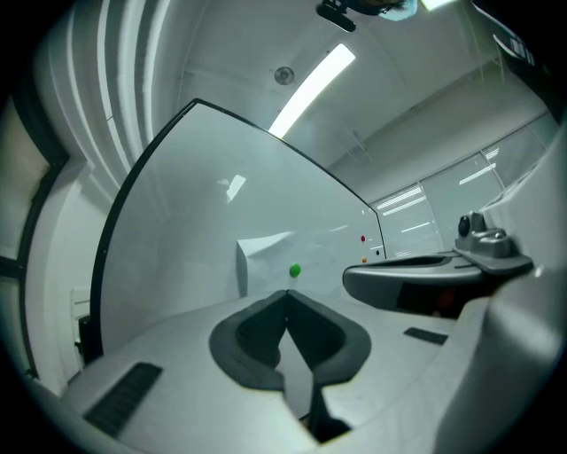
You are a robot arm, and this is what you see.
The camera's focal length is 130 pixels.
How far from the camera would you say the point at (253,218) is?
278 mm.
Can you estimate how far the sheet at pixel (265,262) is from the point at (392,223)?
2095 mm.
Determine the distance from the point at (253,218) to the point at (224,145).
201 mm.
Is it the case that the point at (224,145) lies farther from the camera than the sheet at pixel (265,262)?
Yes.
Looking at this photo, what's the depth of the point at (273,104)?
1379 mm.
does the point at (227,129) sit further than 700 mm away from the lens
No.
